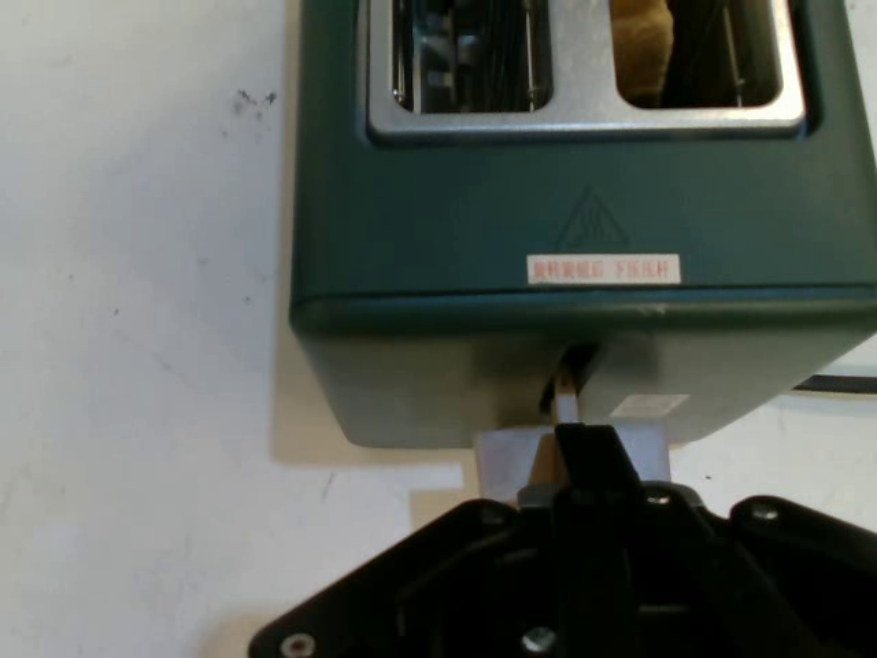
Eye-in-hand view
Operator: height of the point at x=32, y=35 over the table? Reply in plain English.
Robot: The point at x=32, y=35 is 0.0 cm above the table.
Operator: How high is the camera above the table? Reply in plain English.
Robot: The camera is 31.8 cm above the table.
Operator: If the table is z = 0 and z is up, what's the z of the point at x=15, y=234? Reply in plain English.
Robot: Measured up from the table, the point at x=15, y=234 is at 0.0 cm.
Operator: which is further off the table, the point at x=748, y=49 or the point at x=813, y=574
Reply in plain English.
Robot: The one that's higher is the point at x=813, y=574.
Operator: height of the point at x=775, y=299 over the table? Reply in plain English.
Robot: Relative to the table, the height of the point at x=775, y=299 is 15.9 cm.
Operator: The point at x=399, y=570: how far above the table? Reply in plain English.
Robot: The point at x=399, y=570 is 19.1 cm above the table.
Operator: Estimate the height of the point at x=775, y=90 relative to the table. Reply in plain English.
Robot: Relative to the table, the height of the point at x=775, y=90 is 15.8 cm.
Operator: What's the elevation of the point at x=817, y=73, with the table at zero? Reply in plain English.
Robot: Relative to the table, the height of the point at x=817, y=73 is 15.9 cm.
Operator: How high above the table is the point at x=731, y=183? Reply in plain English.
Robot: Relative to the table, the height of the point at x=731, y=183 is 16.1 cm.
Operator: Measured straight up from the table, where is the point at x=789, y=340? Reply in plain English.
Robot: The point at x=789, y=340 is 14.6 cm above the table.
